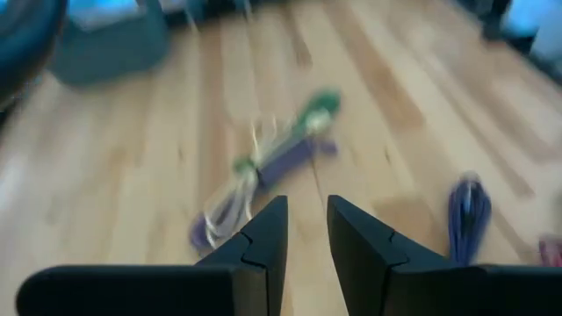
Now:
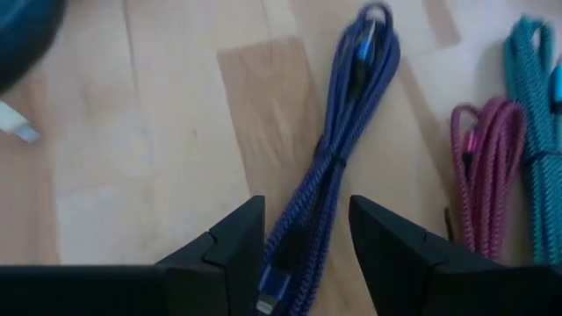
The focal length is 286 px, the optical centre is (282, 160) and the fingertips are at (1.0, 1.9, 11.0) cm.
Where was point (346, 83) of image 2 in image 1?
[460, 226]
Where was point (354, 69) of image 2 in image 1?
[463, 217]
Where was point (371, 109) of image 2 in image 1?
[479, 240]
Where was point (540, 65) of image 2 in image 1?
out of view
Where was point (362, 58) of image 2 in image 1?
[467, 210]
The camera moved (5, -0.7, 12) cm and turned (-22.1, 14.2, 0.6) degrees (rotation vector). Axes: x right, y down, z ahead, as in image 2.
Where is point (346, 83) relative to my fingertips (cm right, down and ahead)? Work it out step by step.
Match in image 1: (460, 226)
Lens distortion: small, but there's too little parallax to triangulate reliably
Depth ≈ 13.6 cm
Right of the camera = (x - centre x) * depth / focal length = (346 - 282) * 13.6 / 286 = 3.0 cm
Down from the camera = (y - centre y) * depth / focal length = (83 - 160) * 13.6 / 286 = -3.7 cm
From the fingertips = (right, down, depth) - fingertips = (3.0, -3.7, 13.6) - (1.0, 1.9, 11.0) = (2.0, -5.6, 2.6) cm
If I closed now, would that point be between the fingertips? no
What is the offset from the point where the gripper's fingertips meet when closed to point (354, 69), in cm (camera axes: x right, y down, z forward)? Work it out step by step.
Match in image 1: (463, 217)
Lens distortion: small, but there's too little parallax to triangulate reliably
Depth ≈ 13.8 cm
Right of the camera = (x - centre x) * depth / focal length = (354 - 282) * 13.8 / 286 = 3.5 cm
Down from the camera = (y - centre y) * depth / focal length = (69 - 160) * 13.8 / 286 = -4.4 cm
From the fingertips = (right, down, depth) - fingertips = (3.5, -4.4, 13.8) - (1.0, 1.9, 11.0) = (2.5, -6.3, 2.8) cm
If I closed now, would that point be between the fingertips? no
